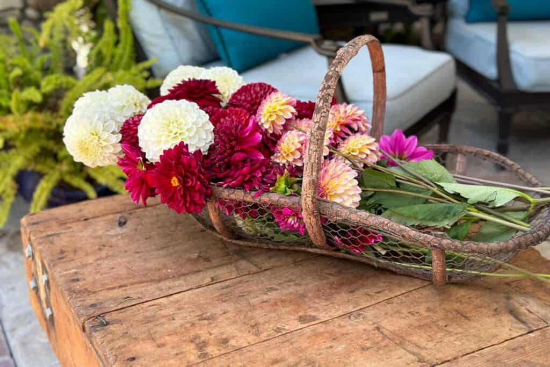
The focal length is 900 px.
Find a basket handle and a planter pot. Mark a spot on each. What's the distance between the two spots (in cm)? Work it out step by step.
Basket handle: at (323, 121), depth: about 120.1 cm
Planter pot: at (56, 192), depth: about 231.5 cm
Gap across the image: about 63.3 cm
Depth gap = 231.5 - 120.1 = 111.4 cm
Straight-line distance = sqrt(gap across the image^2 + depth gap^2) = sqrt(63.3^2 + 111.4^2) = 128.1 cm
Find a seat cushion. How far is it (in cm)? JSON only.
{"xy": [402, 79], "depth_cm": 216.1}
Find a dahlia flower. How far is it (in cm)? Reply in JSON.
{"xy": [174, 128], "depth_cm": 126.8}
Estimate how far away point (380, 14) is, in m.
2.69
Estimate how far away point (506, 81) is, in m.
2.52
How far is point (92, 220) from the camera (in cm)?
153.3
